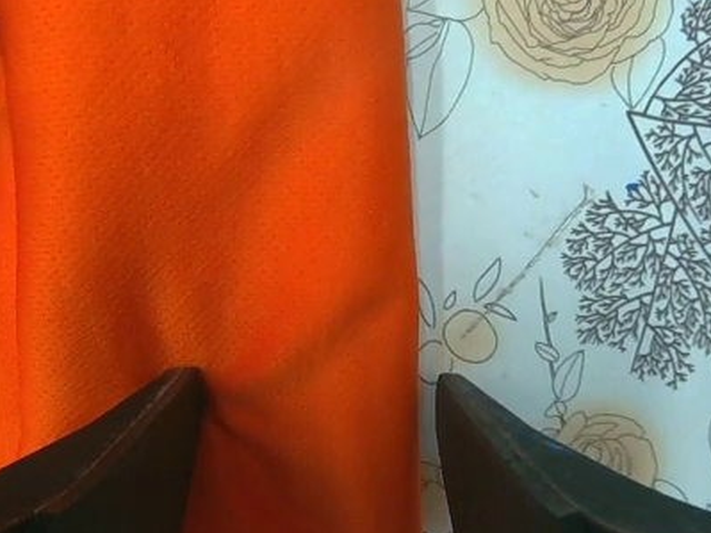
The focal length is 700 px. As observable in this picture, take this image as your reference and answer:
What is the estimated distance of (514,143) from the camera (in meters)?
0.156

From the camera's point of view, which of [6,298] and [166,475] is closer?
[166,475]

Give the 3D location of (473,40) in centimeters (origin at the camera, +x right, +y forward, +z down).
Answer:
(2.5, 15.5, -4.9)

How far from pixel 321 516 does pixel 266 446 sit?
0.062ft

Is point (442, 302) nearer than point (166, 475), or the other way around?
point (166, 475)

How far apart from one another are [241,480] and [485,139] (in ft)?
0.296

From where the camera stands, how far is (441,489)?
159 millimetres

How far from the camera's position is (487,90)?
0.155 metres

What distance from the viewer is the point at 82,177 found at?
12.6 cm

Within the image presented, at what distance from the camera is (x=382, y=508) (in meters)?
0.145

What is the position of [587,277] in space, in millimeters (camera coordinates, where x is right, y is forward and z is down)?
(51, 158, 3)

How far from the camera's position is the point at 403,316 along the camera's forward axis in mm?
145

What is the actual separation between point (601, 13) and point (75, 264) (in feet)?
0.397

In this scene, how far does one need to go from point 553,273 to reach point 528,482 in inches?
3.08

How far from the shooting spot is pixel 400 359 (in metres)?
0.145

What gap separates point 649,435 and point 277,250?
94 millimetres

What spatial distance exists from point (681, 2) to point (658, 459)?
10.0 cm

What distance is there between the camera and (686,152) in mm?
157

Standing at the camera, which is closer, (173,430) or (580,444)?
(173,430)

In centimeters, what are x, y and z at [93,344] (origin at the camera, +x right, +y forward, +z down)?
(-5.0, 13.0, 1.5)

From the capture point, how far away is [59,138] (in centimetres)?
12.5
